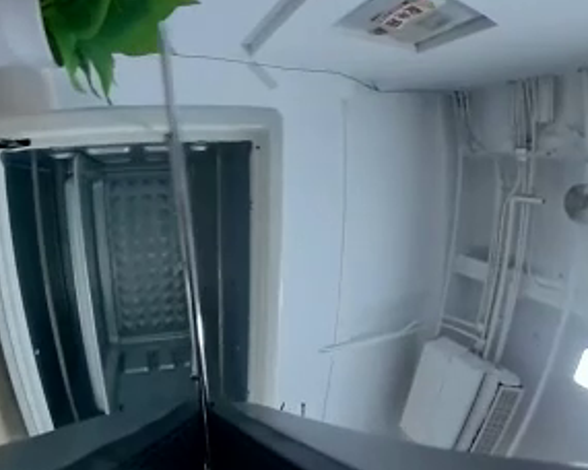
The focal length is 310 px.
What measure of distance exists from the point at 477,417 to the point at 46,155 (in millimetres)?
2634

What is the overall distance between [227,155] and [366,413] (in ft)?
9.147

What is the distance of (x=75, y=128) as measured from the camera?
0.191 m

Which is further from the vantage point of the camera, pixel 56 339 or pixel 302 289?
pixel 302 289

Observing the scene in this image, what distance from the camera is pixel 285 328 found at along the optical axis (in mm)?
1979

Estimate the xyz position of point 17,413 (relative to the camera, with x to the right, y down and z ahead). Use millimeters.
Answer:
(-256, 179, 197)

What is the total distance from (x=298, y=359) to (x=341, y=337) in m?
0.354

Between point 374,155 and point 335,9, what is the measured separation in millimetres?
1109

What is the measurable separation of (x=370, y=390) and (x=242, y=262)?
8.441 feet

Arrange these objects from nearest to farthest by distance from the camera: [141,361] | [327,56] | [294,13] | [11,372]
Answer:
1. [11,372]
2. [141,361]
3. [294,13]
4. [327,56]

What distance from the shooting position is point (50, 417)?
0.234 meters

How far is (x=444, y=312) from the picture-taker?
8.305 feet

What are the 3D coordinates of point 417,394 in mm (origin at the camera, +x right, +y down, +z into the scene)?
(1047, 1261, 2385)

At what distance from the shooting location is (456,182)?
235.5 centimetres

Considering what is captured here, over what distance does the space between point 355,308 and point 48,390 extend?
6.930ft

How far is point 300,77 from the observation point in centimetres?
175.4

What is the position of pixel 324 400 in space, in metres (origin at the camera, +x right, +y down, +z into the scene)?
(0.279, 1.253, 2.250)

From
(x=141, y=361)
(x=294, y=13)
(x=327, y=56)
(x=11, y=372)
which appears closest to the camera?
(x=11, y=372)

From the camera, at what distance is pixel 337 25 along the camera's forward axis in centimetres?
125.9

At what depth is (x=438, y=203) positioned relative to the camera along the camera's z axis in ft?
7.848

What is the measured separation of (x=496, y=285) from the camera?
215.2 cm

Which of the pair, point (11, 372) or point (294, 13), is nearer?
point (11, 372)

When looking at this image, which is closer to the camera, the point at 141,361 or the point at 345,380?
the point at 141,361
